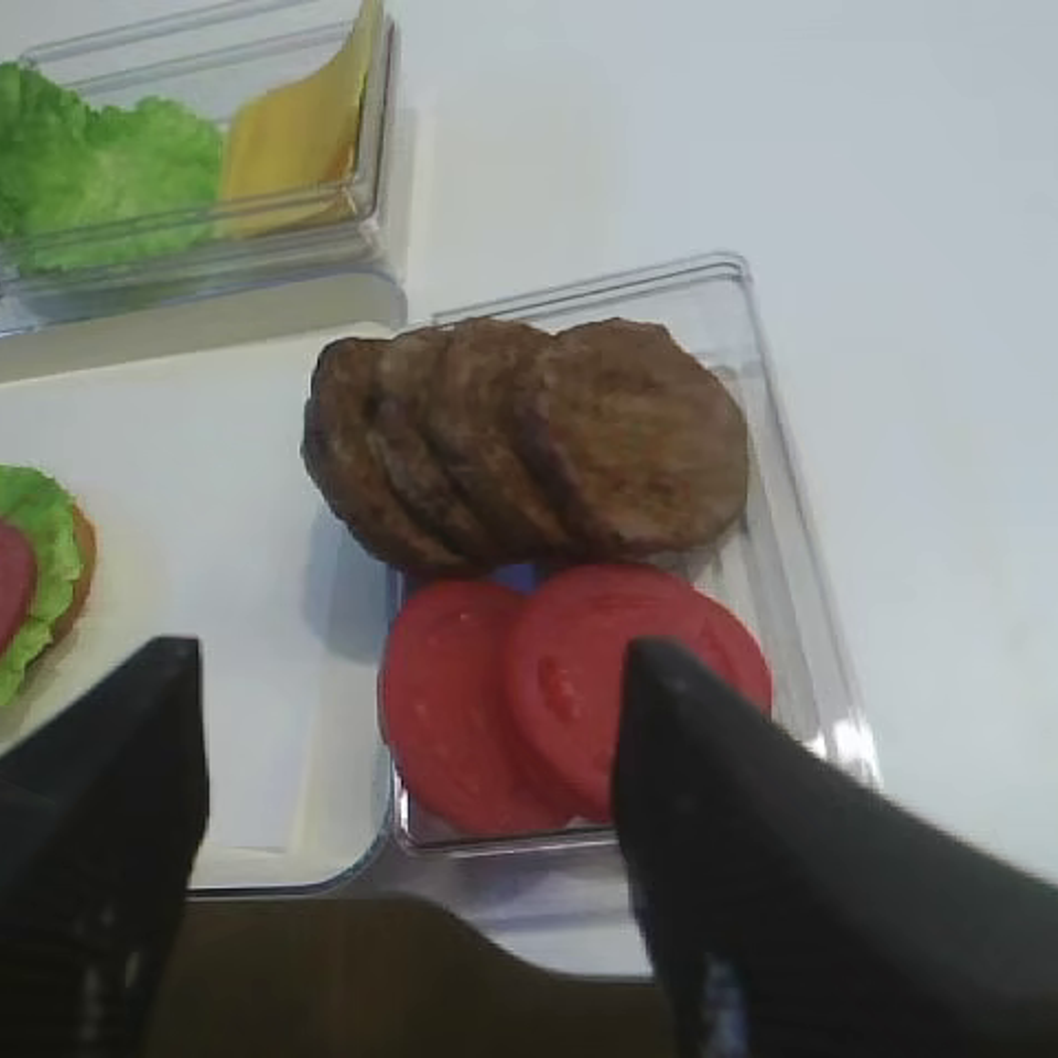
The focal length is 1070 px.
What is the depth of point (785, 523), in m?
0.373
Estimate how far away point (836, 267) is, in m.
0.422
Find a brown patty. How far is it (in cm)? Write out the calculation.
Position in the image: (631, 439)
Edge pixels: (561, 333), (706, 541)
Size in the image = √((706 − 561)² + (541 − 333)²) = 254 px
True size ≈ 8.5 cm
Depth = focal length × true size / size in the image = 1070 × 8.5 / 254 = 35.8 cm
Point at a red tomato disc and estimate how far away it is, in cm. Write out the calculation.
Position in the image: (439, 682)
Edge pixels: (437, 585), (487, 834)
Size in the image = √((487 − 437)² + (834 − 585)²) = 254 px
True size ≈ 7.9 cm
Depth = focal length × true size / size in the image = 1070 × 7.9 / 254 = 33.3 cm
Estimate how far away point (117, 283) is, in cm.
47.7
